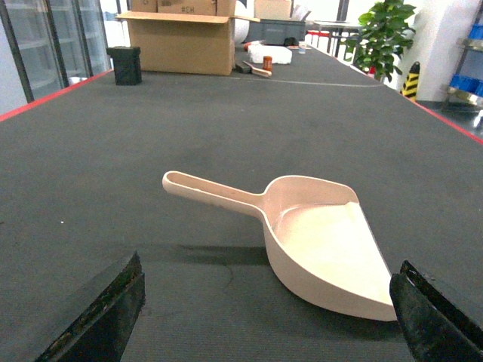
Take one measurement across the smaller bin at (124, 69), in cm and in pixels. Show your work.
Physical span ≈ 14.7 cm
Opposite edges: (123, 47), (125, 85)
Span in pixels = sqrt((125 - 123)^2 + (85 - 47)^2) = 38 px
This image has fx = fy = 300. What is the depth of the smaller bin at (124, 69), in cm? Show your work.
Depth = focal length * physical span / span in pixels = 300 * 14.7 / 38 = 116.1 cm
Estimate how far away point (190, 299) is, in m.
0.326
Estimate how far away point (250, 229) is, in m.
0.432
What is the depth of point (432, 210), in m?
0.494
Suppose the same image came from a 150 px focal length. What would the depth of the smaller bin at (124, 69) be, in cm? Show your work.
Depth = focal length * physical span / span in pixels = 150 * 14.7 / 38 = 58.0 cm
